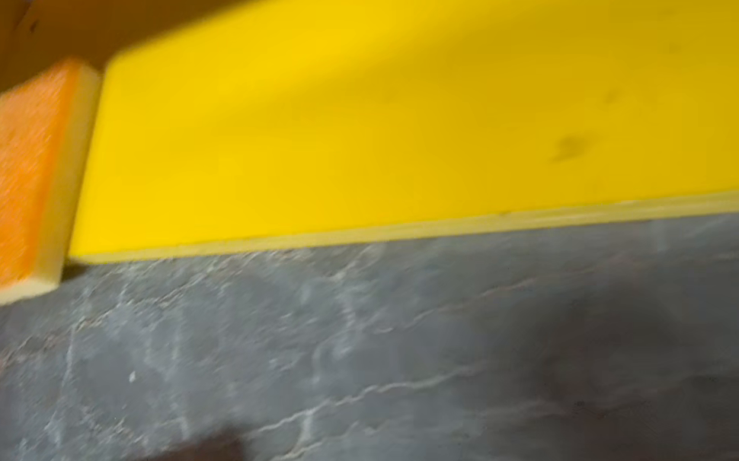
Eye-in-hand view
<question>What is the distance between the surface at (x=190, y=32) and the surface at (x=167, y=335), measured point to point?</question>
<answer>13.7 cm</answer>
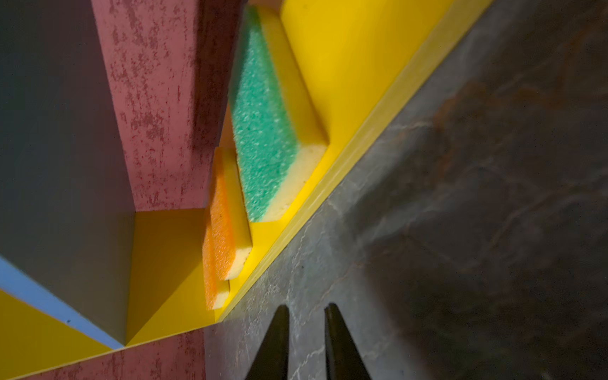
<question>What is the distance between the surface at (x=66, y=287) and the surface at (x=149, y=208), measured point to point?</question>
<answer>58.9 cm</answer>
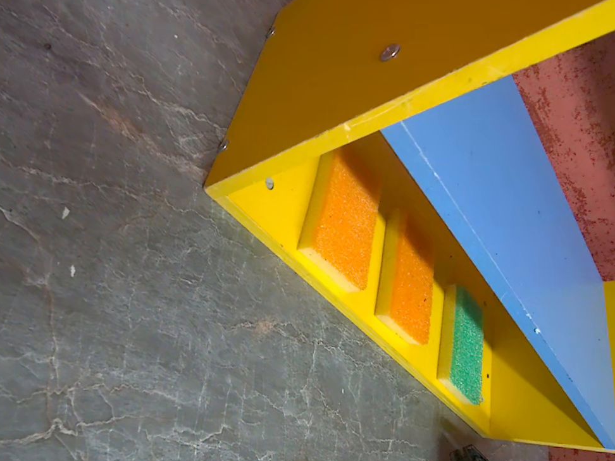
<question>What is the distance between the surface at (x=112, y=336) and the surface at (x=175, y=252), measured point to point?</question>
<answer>6.4 cm</answer>
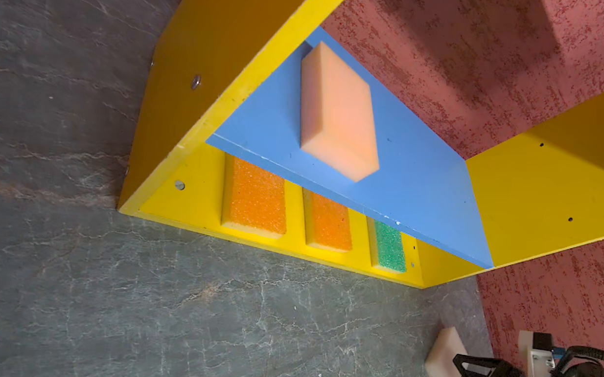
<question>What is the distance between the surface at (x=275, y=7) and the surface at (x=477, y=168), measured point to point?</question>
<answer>52.7 cm</answer>
